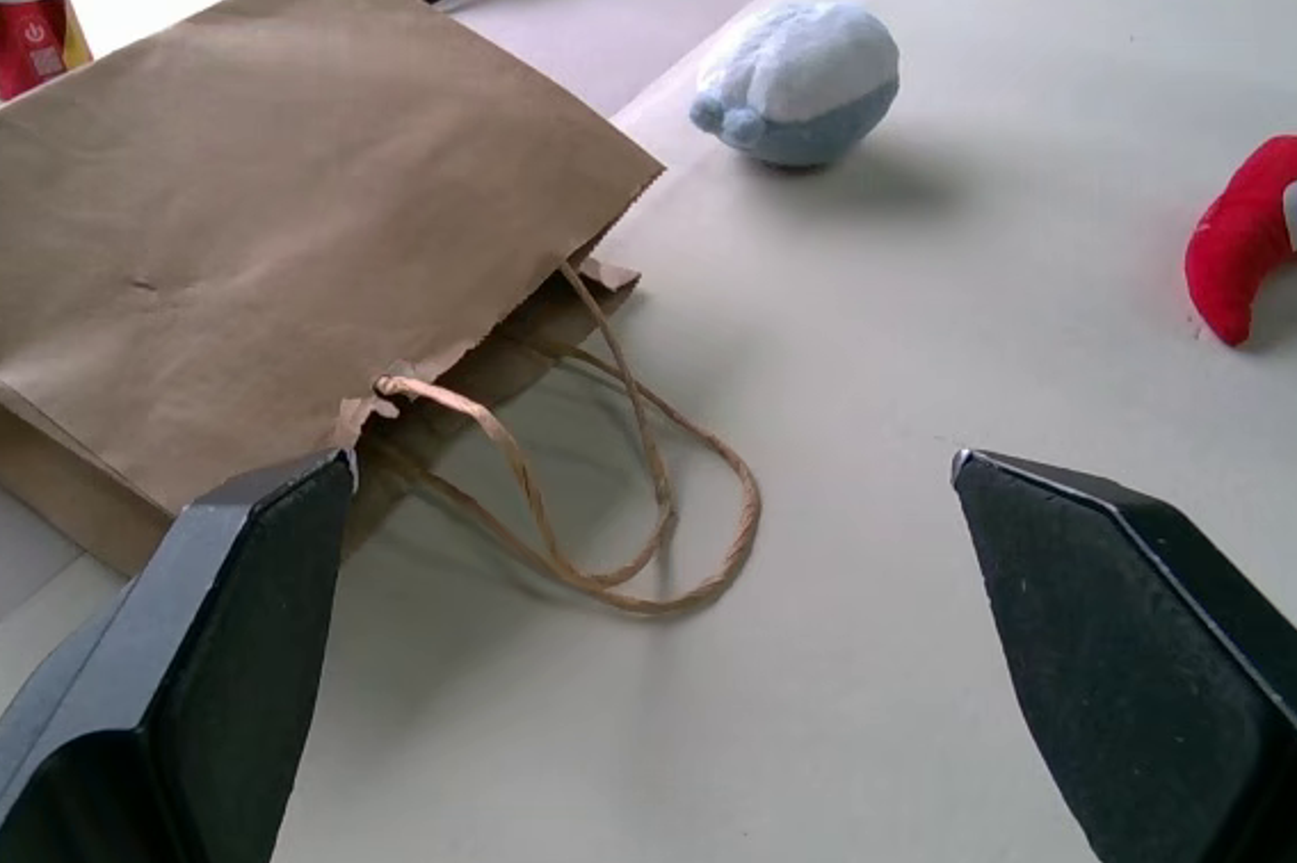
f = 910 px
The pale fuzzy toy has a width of 0.075 metres.
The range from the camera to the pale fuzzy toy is 0.359 metres.
